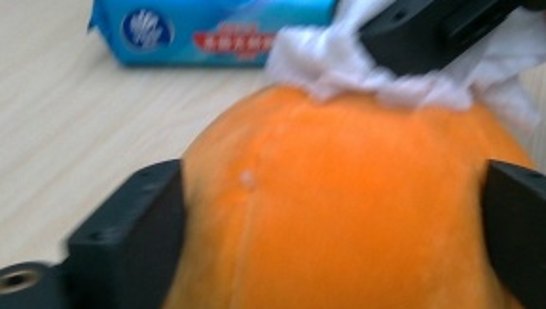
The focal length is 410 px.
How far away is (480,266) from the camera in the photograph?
0.255ft

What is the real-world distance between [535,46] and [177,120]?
0.197m

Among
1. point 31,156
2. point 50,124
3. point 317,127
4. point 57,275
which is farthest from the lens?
point 50,124

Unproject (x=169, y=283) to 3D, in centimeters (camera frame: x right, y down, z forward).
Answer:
(-1.9, 2.4, 7.7)

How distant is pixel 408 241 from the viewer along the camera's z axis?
0.240ft

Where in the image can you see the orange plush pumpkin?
(340,243)

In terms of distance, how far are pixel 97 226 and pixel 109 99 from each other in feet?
0.767

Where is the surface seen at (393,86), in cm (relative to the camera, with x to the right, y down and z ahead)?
(3.1, -1.7, 10.3)

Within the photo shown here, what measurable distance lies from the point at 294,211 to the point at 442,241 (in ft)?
0.093

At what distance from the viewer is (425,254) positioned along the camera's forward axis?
0.073 m

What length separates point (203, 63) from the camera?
0.292 metres

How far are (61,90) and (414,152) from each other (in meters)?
0.272

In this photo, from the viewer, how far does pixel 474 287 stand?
0.074m

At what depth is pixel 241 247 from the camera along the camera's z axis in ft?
0.239

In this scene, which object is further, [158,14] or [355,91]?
[158,14]

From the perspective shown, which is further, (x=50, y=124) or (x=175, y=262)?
(x=50, y=124)

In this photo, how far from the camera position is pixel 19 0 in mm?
401

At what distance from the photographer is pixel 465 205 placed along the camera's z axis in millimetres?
82
